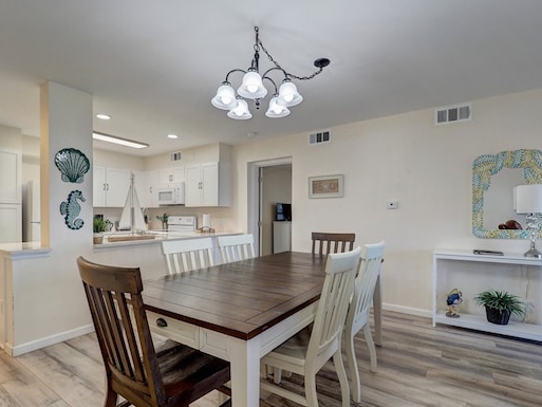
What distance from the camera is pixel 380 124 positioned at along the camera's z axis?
3875 mm

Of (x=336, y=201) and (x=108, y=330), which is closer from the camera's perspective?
(x=108, y=330)

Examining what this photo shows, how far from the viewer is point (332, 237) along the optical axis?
315 cm

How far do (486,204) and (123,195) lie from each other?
5.65m

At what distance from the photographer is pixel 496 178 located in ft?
10.6

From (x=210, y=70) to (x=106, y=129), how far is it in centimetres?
243

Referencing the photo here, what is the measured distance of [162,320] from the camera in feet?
4.33

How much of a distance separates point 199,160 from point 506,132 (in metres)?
4.25

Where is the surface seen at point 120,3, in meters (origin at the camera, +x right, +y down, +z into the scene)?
(-0.87, -1.15, 1.73)

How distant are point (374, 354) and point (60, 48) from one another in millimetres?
3279

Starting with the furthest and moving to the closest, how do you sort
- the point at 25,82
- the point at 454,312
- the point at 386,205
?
the point at 386,205, the point at 454,312, the point at 25,82

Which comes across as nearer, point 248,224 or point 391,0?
point 391,0

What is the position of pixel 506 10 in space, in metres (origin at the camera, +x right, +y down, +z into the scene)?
(1.40, -1.14, 1.88)

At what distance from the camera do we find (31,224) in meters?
4.21

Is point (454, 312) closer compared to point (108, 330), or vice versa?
point (108, 330)

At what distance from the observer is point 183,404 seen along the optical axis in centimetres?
118

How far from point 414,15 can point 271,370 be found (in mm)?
2585

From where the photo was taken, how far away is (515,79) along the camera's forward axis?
111 inches

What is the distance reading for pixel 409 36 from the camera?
212 cm

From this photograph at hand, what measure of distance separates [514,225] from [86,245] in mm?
4373

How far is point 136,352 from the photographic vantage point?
1.11 m

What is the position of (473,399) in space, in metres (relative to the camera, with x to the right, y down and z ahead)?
(1.34, 1.30, 1.91)

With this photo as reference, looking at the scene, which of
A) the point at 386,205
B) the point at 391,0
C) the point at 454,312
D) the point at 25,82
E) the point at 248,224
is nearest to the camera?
the point at 391,0
